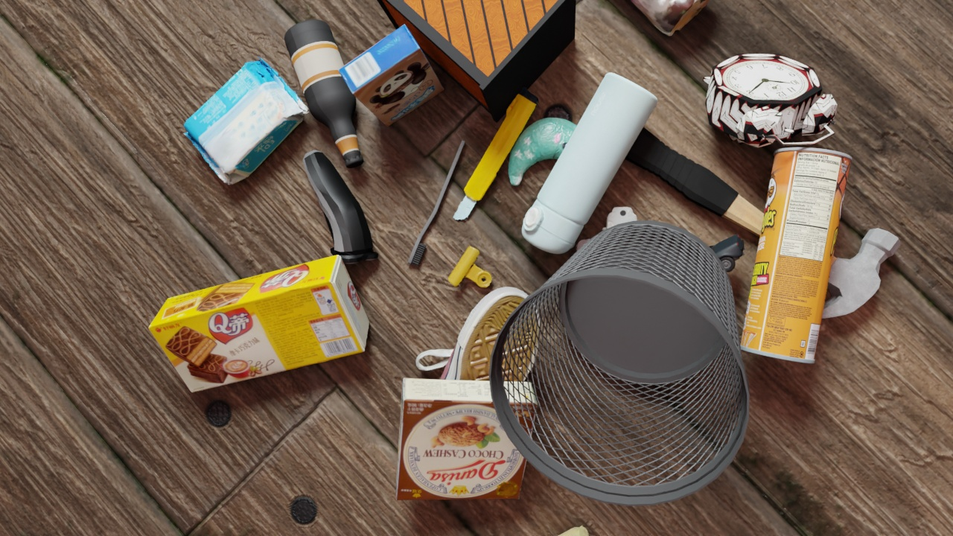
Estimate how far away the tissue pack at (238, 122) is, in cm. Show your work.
Edge pixels: (204, 161), (285, 82)
Real size across the view ≈ 14.2 cm
Size in the image = sqrt((285 - 204)^2 + (161 - 82)^2) = 113 px
Focal length ≈ 680 px
Distance = focal length * real size / size in the image = 680 * 14.2 / 113 = 85.5 cm
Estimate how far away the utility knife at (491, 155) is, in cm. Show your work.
Edge pixels: (530, 92), (460, 220)
Real size across the view ≈ 17.6 cm
Size in the image = sqrt((530 - 460)^2 + (220 - 92)^2) = 146 px
Distance = focal length * real size / size in the image = 680 * 17.6 / 146 = 82.0 cm
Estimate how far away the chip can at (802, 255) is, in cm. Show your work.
Edge pixels: (815, 147), (776, 357)
Real size across the view ≈ 22.5 cm
Size in the image = sqrt((815 - 776)^2 + (357 - 147)^2) = 214 px
Distance = focal length * real size / size in the image = 680 * 22.5 / 214 = 71.5 cm
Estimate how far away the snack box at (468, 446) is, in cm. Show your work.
Edge pixels: (397, 462), (524, 462)
Real size across the view ≈ 14.2 cm
Size in the image = 524 - 397 = 127 px
Distance = focal length * real size / size in the image = 680 * 14.2 / 127 = 76.0 cm
